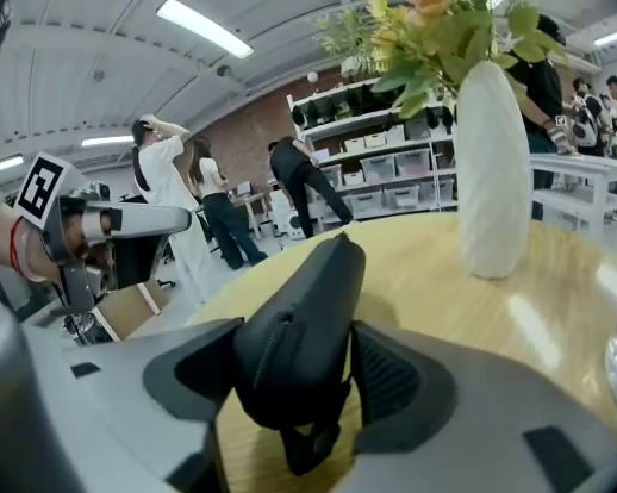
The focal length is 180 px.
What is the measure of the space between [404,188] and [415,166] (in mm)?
331

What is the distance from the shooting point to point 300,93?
8.040 feet

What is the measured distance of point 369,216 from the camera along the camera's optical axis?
2.444 meters

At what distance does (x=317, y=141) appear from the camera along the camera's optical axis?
2.601 m

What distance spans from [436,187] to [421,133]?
709 mm

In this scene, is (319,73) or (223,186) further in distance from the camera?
(319,73)

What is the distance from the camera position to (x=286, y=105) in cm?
260.4

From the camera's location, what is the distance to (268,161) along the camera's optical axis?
3161 mm

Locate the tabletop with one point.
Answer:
(441, 285)

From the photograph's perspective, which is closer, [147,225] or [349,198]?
[147,225]

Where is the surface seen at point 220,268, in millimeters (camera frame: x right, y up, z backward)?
(-1252, -331, -2413)

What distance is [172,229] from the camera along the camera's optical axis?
159 mm

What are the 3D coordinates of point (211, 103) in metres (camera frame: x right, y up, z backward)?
(-2.007, 2.964, -2.764)

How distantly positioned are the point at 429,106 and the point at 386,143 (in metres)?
0.754

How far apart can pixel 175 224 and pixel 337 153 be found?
2858 millimetres

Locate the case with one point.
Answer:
(299, 325)

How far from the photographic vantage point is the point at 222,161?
3402mm

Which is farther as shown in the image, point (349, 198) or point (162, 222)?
point (349, 198)

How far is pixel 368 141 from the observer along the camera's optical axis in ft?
6.619
